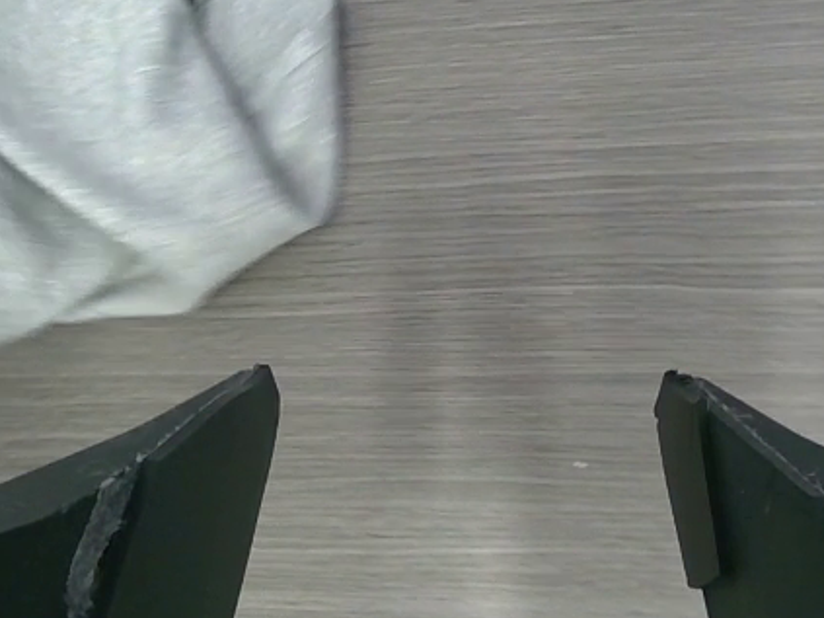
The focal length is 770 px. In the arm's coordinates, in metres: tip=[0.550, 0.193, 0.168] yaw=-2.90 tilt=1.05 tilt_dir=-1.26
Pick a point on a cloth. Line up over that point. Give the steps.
Cloth: at (100, 55)
Spot straight below the gripper: (519, 415)
Error right in the picture ≈ -0.165 m
Error up in the picture ≈ 0.141 m
Picture right, in the arm's axes = (cos(yaw), sin(yaw)) = (cos(-2.90), sin(-2.90)) = (-0.971, -0.239)
Picture up, in the arm's axes = (-sin(yaw), cos(yaw)) = (0.239, -0.971)
Move = error right · picture right + error up · picture up = -0.165 · (-0.971, -0.239) + 0.141 · (0.239, -0.971) = (0.194, -0.097) m
Goal = tip + move = (0.550, 0.193) + (0.194, -0.097) = (0.744, 0.096) m
Distance to move = √(0.194² + (-0.097)²) = 0.217 m
Lined up to begin with (within 0.02 m)? 0.217 ≥ 0.02, so no
